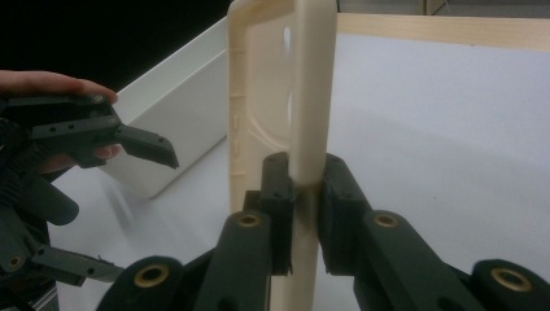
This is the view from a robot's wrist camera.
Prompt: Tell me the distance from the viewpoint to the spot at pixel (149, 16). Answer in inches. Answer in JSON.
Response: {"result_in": 25.7}

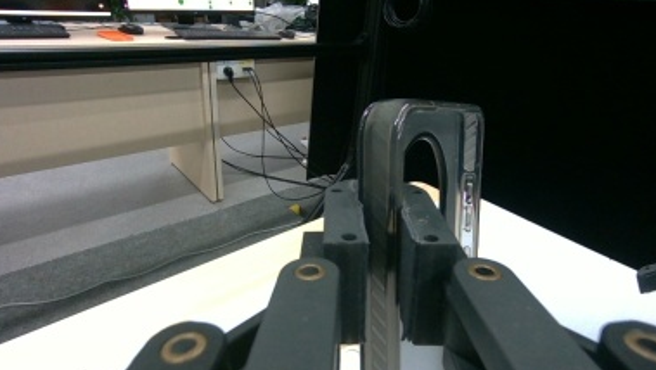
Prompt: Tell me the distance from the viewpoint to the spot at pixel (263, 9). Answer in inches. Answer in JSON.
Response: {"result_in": 76.9}

